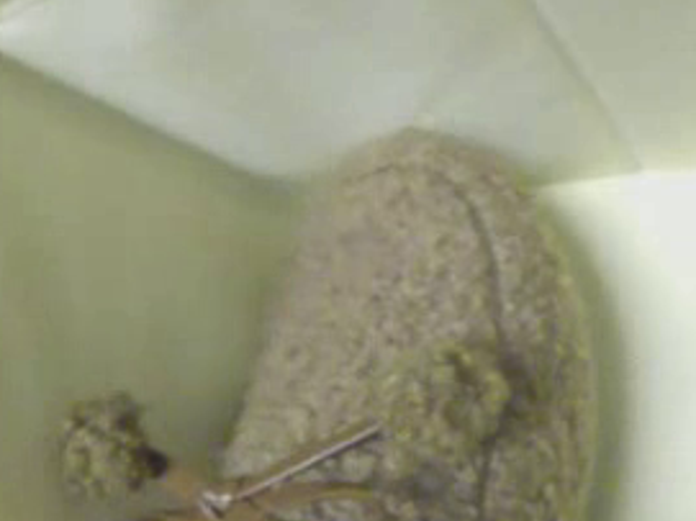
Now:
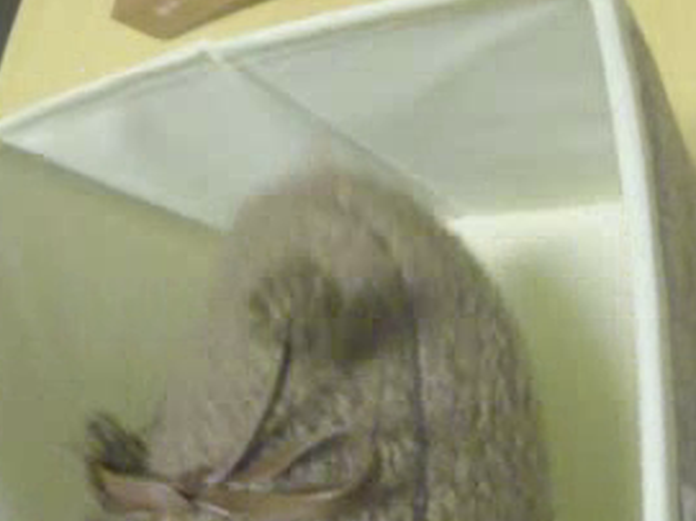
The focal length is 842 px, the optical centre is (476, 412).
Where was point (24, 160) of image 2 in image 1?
out of view
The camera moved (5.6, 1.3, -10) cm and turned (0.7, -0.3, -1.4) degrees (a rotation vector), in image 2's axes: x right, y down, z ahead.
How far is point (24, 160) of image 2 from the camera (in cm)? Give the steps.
Same point in image 1: out of view, so can't triangulate
Depth ~ 24.5 cm
